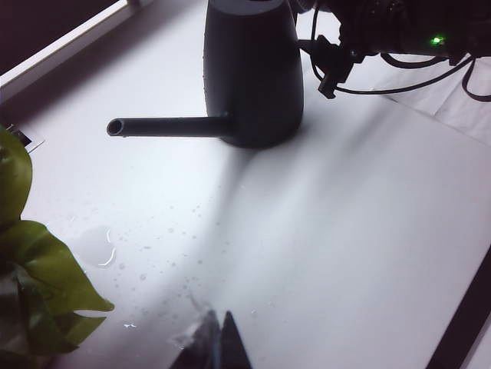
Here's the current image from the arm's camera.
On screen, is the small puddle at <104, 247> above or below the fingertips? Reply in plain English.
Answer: In the image, the small puddle at <104, 247> is above the fingertips.
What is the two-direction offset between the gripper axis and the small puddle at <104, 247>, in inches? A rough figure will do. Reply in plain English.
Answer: To line the gripper up with the small puddle at <104, 247> in its own frame, it should move 7 in left and 7 in down.
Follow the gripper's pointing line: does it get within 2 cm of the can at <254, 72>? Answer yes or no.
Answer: Yes.
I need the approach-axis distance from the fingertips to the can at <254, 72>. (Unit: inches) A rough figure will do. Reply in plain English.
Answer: Depth-wise, along the approach, the can at <254, 72> lies in front of the fingers by 13 in.
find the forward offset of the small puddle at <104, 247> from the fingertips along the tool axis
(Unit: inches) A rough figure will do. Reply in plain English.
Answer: The approach-axis offset between the TCP and the small puddle at <104, 247> is 10 in.
